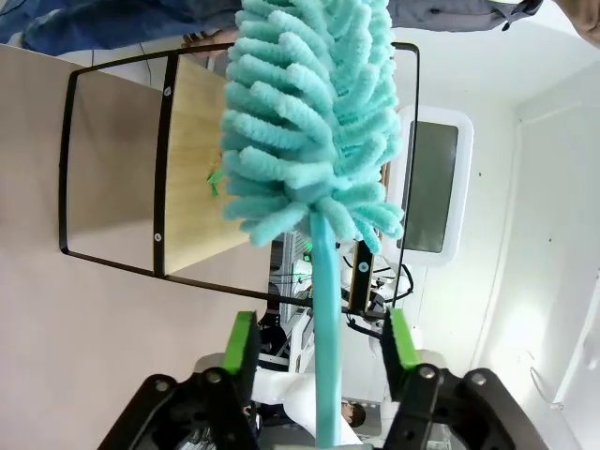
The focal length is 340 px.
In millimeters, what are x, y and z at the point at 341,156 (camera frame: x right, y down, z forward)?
(14, -26, 118)

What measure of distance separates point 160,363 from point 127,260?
223 mm

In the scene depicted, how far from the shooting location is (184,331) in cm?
63.0

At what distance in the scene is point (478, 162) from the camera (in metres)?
3.079

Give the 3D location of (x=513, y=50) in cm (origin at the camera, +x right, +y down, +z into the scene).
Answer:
(146.3, -123.6, 178.2)

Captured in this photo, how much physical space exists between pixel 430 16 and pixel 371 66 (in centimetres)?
53.4

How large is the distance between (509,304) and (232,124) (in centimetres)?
353.8

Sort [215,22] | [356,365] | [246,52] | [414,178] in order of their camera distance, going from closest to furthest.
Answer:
[246,52], [414,178], [215,22], [356,365]

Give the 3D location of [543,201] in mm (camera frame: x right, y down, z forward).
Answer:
(2043, -242, 2351)

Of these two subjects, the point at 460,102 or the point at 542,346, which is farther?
the point at 460,102

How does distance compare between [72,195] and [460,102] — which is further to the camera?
[460,102]

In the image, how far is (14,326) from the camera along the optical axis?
0.855 feet

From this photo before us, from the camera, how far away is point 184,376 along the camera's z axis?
64.1cm

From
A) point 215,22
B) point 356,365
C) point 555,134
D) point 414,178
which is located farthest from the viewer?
point 356,365

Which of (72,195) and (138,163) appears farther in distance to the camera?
(138,163)

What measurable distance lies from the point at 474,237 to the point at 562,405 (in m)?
1.925

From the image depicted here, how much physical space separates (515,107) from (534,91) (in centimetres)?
58.3

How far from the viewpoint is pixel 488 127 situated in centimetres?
296.9

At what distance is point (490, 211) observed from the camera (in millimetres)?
3100

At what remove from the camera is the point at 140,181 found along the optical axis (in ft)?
1.508

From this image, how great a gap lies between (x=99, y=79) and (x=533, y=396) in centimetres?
315.2

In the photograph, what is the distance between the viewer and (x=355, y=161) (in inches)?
4.63

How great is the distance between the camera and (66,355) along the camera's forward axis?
0.337m
